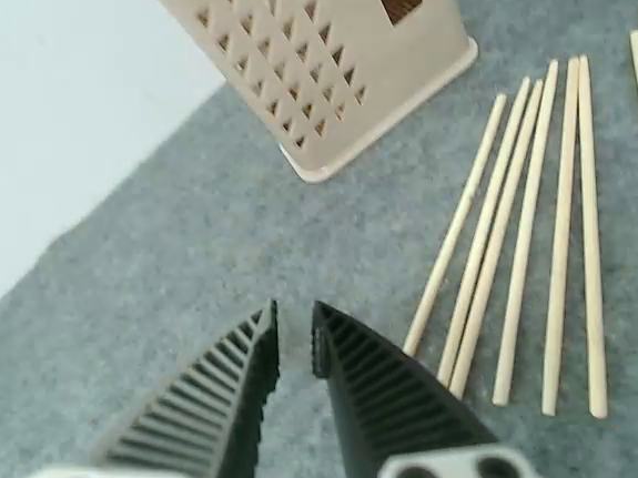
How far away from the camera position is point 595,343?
0.625 ft

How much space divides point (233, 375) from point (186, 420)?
0.014 metres

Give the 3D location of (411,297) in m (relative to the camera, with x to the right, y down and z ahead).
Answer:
(0.041, 0.026, 0.227)

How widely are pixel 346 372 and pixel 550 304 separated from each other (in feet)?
0.439

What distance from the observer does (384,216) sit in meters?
0.250

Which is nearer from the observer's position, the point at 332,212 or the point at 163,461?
the point at 163,461

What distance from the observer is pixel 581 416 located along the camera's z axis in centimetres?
18.3

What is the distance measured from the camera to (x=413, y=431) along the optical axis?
0.273ft

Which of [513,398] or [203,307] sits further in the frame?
[203,307]

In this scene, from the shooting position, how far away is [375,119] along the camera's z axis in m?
0.292

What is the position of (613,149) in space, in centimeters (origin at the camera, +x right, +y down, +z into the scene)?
(13.0, -4.0, 22.6)

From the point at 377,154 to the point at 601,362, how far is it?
0.460 feet

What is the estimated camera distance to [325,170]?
291mm

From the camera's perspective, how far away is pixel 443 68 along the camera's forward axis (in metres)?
0.281

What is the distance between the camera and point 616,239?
20.8 cm

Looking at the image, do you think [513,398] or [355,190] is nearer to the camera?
[513,398]

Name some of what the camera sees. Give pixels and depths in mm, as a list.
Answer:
- chopsticks [527, 241]: 218 mm

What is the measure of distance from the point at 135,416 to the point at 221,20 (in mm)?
204
